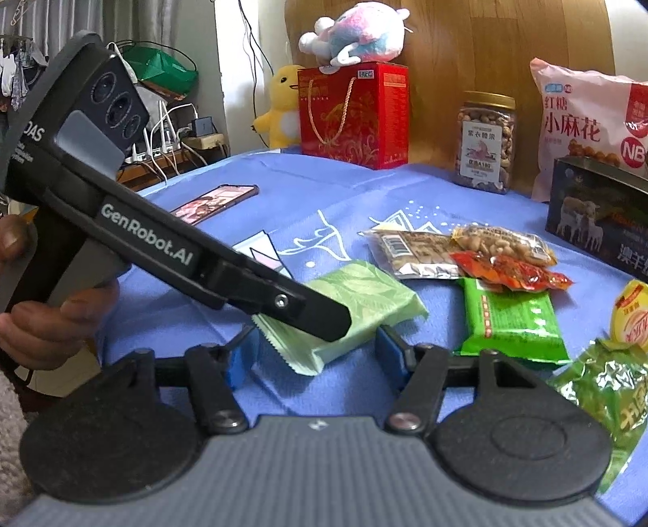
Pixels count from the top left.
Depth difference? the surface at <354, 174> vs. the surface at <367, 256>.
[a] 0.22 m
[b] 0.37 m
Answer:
a
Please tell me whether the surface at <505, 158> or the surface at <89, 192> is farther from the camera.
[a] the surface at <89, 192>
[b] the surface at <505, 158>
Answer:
b
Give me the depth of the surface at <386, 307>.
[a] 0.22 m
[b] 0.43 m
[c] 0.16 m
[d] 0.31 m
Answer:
c
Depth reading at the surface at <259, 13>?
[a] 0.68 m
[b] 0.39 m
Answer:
a
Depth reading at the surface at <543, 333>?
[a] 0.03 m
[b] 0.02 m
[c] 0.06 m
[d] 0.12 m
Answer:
d
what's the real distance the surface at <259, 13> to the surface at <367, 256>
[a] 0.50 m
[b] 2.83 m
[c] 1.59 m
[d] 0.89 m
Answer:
d
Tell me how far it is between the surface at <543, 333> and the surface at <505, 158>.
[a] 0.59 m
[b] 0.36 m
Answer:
b
